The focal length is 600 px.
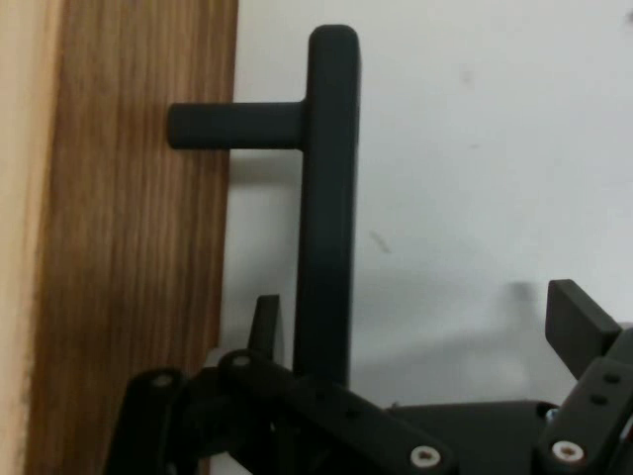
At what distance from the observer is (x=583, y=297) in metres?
0.169

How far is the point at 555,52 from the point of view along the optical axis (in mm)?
211

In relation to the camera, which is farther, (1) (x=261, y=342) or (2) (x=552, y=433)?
(1) (x=261, y=342)

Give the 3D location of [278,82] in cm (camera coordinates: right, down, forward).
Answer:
(-1.5, -5.9, 23.1)

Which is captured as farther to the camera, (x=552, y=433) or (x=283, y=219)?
(x=283, y=219)

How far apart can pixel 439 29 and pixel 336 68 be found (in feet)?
0.235

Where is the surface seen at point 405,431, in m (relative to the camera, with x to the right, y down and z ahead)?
(0.015, 0.033, 0.100)

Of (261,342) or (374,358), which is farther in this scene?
(374,358)

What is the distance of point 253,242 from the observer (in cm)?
22.5

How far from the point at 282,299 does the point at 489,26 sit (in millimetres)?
124

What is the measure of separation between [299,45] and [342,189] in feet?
0.300

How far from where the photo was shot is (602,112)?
20.6 centimetres

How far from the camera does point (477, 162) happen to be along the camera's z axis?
0.696ft

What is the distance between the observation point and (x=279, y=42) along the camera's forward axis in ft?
0.764

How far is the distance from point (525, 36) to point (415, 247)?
8.4 centimetres

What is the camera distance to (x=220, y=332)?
0.736 feet

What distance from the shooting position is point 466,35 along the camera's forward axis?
21.8 cm

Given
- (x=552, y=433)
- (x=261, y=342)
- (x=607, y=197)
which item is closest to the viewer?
(x=552, y=433)

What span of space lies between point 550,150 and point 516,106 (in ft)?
0.064

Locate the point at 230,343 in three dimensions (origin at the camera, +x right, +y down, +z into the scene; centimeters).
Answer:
(-3.2, 4.0, 22.4)

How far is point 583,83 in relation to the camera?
208 mm

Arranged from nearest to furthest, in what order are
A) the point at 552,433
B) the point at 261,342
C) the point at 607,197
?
the point at 552,433
the point at 261,342
the point at 607,197

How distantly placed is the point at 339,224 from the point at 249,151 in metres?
0.079
